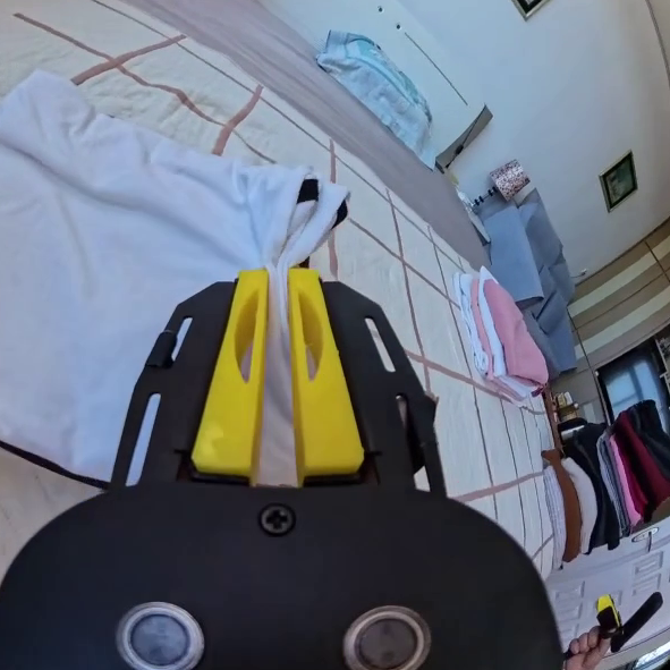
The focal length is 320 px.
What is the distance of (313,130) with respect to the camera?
635 millimetres

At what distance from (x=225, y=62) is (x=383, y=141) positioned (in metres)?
0.834

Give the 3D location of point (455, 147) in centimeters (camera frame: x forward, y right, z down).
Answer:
(215.4, 100.9, -138.4)

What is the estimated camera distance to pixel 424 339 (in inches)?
22.53

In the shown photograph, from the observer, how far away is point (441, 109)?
6.177 ft

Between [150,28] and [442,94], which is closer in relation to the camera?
[150,28]

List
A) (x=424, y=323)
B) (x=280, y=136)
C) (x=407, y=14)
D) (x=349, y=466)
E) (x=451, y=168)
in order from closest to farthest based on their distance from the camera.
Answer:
(x=349, y=466)
(x=280, y=136)
(x=424, y=323)
(x=407, y=14)
(x=451, y=168)

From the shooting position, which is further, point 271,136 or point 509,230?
point 509,230

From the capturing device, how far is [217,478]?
64mm

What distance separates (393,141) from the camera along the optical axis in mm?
1359

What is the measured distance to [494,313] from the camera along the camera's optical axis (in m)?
0.755

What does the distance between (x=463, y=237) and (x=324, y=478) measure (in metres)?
1.473

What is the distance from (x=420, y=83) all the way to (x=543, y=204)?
168.9cm

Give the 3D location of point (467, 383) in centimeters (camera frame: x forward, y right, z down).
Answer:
(64.7, 27.6, 10.6)

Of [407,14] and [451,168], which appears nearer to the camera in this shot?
[407,14]

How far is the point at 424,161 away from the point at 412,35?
0.903 meters

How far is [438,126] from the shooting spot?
6.491ft

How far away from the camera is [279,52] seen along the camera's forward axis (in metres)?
0.832

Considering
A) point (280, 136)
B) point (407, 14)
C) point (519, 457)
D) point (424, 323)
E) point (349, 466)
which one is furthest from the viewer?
point (407, 14)

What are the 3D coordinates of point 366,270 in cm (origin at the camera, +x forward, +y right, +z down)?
(51.0, 5.3, -10.2)

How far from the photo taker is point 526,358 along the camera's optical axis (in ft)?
2.501

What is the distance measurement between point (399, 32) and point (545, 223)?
2202mm

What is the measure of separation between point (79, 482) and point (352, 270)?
41.9 centimetres
